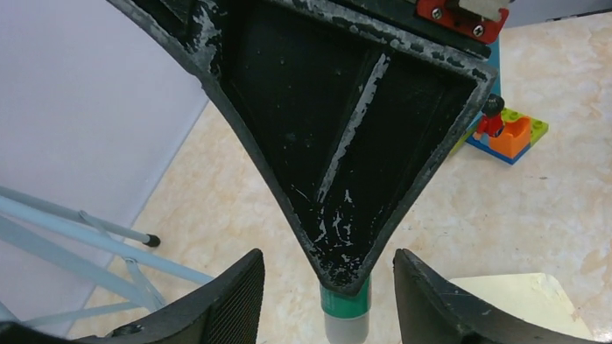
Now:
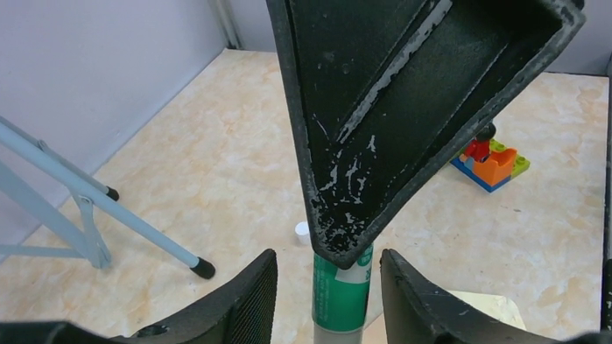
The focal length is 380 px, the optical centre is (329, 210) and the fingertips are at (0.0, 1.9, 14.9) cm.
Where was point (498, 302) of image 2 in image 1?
[538, 279]
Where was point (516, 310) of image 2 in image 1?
[557, 285]
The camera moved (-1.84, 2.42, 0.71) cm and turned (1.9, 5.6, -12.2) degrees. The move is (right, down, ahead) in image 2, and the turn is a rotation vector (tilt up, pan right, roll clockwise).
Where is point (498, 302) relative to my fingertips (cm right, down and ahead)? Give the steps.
In image 1: (538, 279)
Lens distortion: small
With the camera's turn undone = (538, 279) rotated by (-1.9, -5.6, 12.2) degrees = (474, 326)
Disparity in x = 474 - 498 = -24 px
Pixels from centre = 474 - 329 = 145 px
Depth = (focal length * move right - pixels from centre * move ahead) / disparity = (380 * (-1.84) - 145 * 0.71) / (-24) = (-699.2 - 102.95) / (-24) = -802.15 / (-24) = 33.4 cm
Right of the camera ≈ 15.0 cm
Down from the camera ≈ 8.2 cm
Offset = (right, down, depth) - fingertips = (15.0, 8.2, 33.4) - (0.0, 1.9, 14.9) = (15.0, 6.3, 18.5) cm
If I closed now, would that point be between the fingertips? no
